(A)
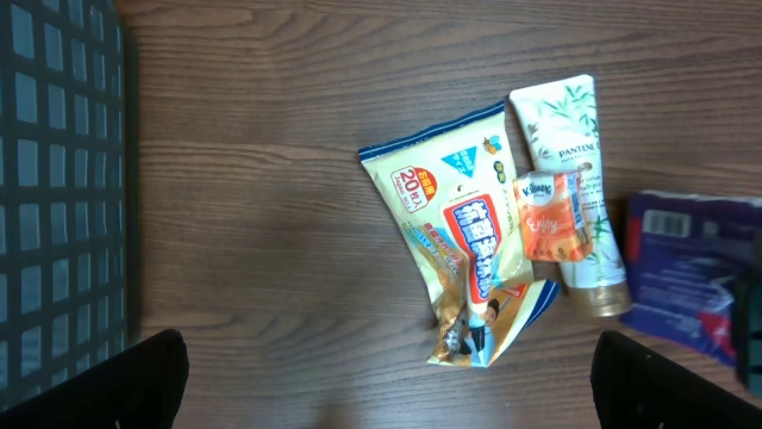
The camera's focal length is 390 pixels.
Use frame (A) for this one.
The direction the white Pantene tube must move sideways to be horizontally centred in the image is left.
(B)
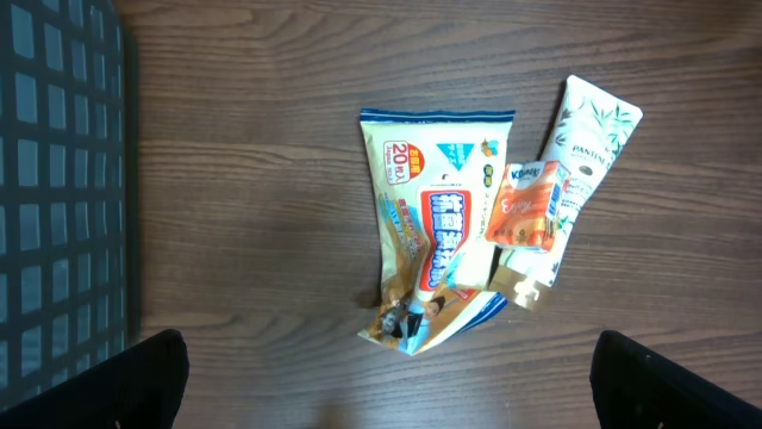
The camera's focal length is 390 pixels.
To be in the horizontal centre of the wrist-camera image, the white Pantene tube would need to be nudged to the left.
